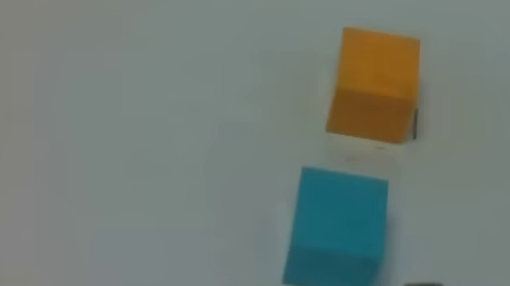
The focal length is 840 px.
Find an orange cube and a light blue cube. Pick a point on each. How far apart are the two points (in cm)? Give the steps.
Orange cube: at (375, 85), depth ≈ 40.9 cm
Light blue cube: at (335, 231), depth ≈ 36.1 cm
Difference in the image plane ≈ 6.8 cm
Depth difference = 40.9 - 36.1 = 4.8 cm
Distance = √(difference in the image plane² + depth difference²) = √(6.8² + 4.8²) = 8.3 cm
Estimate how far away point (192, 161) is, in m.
0.414
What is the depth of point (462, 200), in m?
0.420
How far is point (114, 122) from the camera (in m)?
0.421
